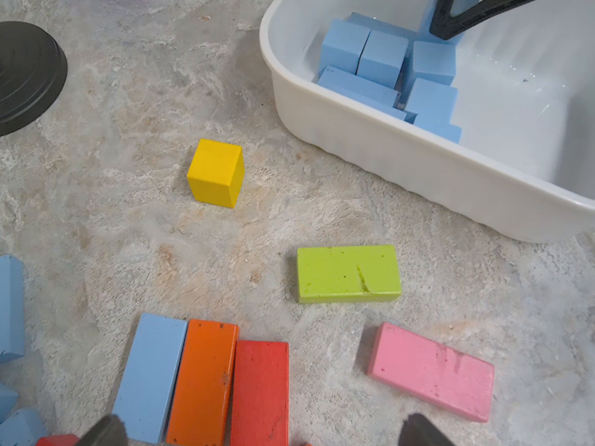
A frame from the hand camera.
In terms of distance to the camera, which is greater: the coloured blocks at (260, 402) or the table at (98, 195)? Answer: The table
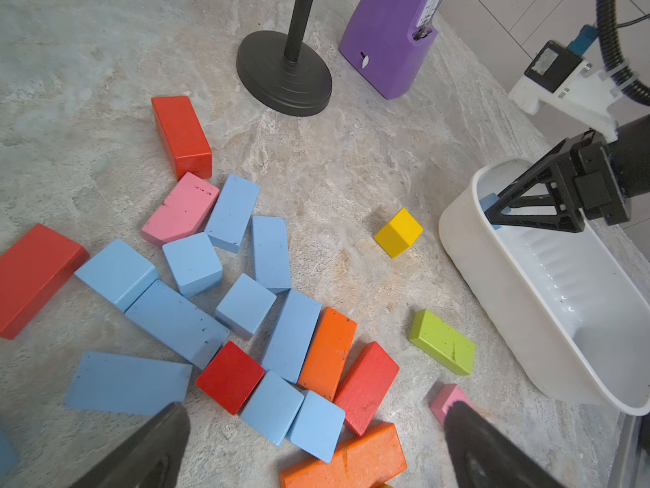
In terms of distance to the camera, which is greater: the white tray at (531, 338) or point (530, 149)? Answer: Point (530, 149)
